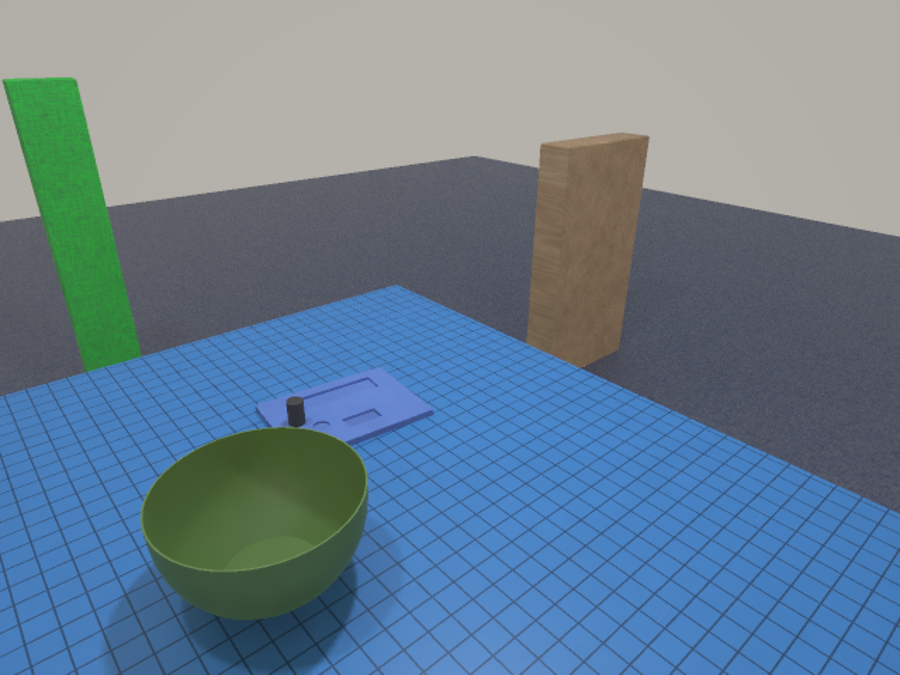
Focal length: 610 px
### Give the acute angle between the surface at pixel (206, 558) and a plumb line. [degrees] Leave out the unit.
45

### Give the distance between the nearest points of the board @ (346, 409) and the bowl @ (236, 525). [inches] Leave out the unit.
3.3

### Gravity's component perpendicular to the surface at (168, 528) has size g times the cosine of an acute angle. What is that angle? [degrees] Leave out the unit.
73

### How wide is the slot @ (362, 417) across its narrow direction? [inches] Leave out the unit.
0.8

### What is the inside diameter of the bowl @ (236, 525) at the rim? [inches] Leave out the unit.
6.9

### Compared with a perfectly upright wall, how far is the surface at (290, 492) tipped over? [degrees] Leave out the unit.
32

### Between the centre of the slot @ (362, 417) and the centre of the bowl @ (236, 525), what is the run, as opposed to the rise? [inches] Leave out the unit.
9.7

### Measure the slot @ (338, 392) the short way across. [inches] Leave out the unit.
1.2

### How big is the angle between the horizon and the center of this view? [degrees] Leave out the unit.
26

